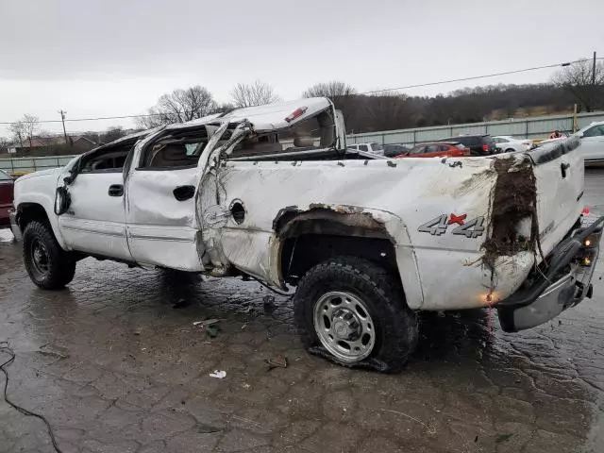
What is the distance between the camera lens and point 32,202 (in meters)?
5.59

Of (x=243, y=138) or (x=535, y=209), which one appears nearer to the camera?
(x=535, y=209)

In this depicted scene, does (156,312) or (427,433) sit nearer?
(427,433)

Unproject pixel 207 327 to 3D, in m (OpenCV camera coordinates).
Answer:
(-0.86, 0.92, 4.29)

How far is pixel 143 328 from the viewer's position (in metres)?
4.39

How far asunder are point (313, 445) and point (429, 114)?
226 ft

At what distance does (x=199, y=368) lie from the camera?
11.6 ft

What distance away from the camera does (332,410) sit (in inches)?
114

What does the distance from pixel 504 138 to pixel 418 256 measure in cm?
2777

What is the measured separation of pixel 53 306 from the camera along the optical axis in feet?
17.1

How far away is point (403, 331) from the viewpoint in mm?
3029

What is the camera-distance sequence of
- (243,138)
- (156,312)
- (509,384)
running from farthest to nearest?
(156,312) → (243,138) → (509,384)

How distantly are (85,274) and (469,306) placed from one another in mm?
5648

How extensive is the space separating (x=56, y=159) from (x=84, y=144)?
12.2m

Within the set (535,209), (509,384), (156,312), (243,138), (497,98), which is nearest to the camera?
(535,209)

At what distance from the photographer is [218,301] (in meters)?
5.05

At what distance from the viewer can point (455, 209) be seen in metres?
2.61

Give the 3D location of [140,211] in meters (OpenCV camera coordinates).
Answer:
(-1.47, -0.13, 4.27)

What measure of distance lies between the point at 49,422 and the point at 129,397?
479 mm

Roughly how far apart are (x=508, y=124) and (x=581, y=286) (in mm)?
37013

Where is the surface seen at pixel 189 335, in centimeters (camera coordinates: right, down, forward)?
(-100, 96, 417)

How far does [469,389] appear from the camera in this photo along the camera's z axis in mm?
3033
